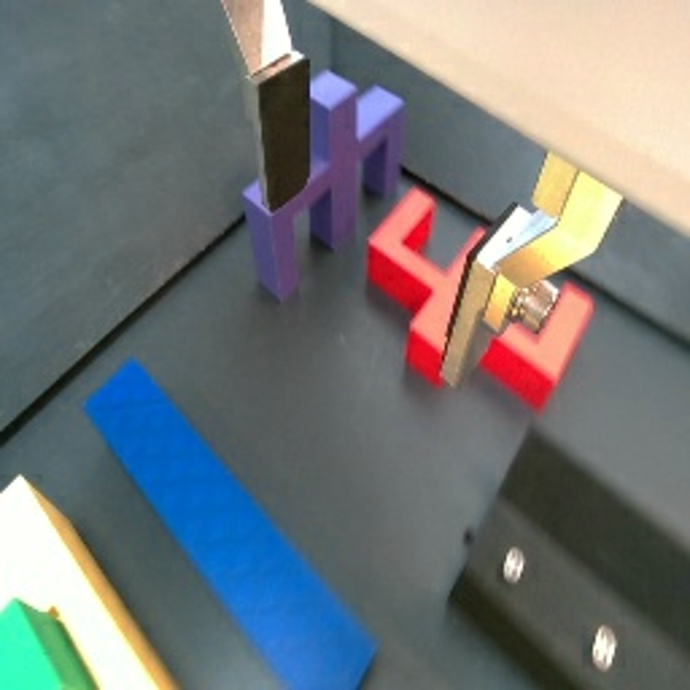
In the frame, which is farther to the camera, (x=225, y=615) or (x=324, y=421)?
(x=324, y=421)

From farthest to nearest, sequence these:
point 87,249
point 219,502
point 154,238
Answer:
point 154,238 → point 87,249 → point 219,502

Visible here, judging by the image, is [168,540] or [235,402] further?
[235,402]

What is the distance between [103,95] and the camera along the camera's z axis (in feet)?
1.05

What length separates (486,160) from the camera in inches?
14.90

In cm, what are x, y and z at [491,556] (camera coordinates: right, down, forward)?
(9.0, 9.1, 24.4)

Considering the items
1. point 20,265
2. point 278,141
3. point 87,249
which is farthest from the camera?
point 87,249

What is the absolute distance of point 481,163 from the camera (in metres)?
0.38

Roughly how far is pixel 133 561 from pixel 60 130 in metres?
0.23

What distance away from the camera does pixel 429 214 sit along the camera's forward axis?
0.36 meters

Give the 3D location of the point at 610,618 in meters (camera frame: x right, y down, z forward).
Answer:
(0.149, 0.111, 0.228)

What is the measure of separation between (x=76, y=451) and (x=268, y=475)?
133mm

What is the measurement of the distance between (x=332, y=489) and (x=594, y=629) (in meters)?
0.15

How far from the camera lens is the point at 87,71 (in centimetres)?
31.2

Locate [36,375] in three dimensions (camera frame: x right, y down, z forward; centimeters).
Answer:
(-21.1, 1.5, 29.4)

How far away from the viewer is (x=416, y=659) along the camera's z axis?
225mm

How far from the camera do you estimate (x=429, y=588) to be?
0.792ft

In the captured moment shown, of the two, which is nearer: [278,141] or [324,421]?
[278,141]

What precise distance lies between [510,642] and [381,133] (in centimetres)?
29.2

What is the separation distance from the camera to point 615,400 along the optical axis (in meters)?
0.30

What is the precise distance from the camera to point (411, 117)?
16.24 inches

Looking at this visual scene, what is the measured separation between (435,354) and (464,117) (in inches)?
7.72

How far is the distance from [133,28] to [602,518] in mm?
416
